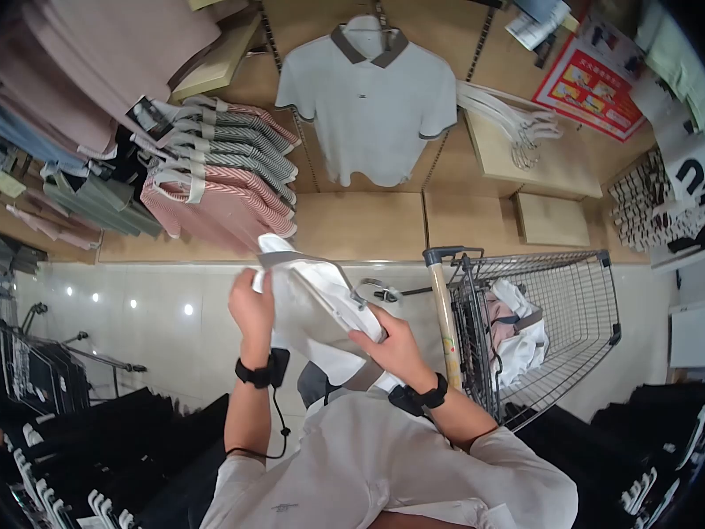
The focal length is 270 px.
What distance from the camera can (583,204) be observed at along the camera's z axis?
4.255ft

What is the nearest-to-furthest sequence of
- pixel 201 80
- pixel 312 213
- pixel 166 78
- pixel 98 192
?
pixel 166 78, pixel 201 80, pixel 98 192, pixel 312 213

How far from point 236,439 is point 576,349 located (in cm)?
116.3

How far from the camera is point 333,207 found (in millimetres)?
1446

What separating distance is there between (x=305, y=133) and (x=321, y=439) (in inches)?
39.67

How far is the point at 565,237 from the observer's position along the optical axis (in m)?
1.280

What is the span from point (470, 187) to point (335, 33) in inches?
45.60

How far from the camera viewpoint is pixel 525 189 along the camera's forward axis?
1301 millimetres

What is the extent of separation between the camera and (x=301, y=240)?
1.384m

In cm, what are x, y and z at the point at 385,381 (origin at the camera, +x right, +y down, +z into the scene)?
(6.0, 20.3, 43.6)

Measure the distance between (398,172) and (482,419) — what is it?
0.956 m

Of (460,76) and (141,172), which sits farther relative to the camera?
(141,172)

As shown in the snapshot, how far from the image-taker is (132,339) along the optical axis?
1426mm

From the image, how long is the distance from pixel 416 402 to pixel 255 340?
279 millimetres

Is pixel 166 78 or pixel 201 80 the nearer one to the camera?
pixel 166 78

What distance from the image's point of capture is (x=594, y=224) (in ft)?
4.230

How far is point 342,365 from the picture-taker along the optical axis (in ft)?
1.429

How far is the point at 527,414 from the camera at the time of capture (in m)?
0.569

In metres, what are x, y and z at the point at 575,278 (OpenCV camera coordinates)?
(0.977, 0.062, 0.882)

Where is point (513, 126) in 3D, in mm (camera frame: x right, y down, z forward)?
(504, -425, 648)

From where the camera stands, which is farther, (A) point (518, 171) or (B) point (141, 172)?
(B) point (141, 172)

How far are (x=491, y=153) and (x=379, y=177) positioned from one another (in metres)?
0.529

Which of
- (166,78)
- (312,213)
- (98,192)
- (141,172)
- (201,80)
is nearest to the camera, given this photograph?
(166,78)
